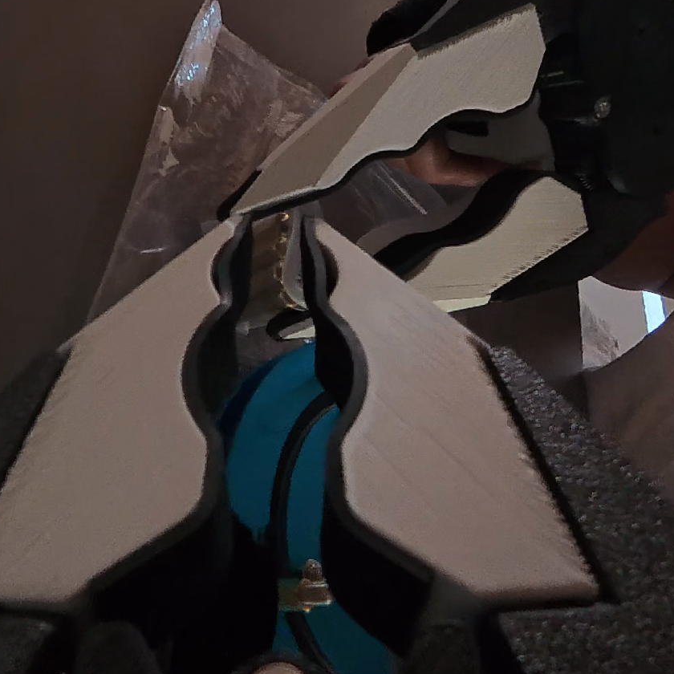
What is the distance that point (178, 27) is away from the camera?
0.750 feet

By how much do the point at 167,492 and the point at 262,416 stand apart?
10.2 cm

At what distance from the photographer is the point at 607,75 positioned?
7.38 inches

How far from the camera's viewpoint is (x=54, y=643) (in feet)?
0.199

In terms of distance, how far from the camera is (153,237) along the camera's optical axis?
194 mm

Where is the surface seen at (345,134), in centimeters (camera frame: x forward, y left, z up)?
(15.9, -0.1, 5.2)

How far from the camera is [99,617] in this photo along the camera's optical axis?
2.50 inches

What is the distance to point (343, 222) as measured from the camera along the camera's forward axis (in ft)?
0.878

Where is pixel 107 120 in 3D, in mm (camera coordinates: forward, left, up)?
(193, 74, 69)

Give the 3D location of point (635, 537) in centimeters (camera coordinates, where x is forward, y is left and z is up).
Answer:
(7.4, -3.1, -2.1)

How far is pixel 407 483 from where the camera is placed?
0.253 ft

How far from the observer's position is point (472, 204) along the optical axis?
200mm

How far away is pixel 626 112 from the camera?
0.194 m
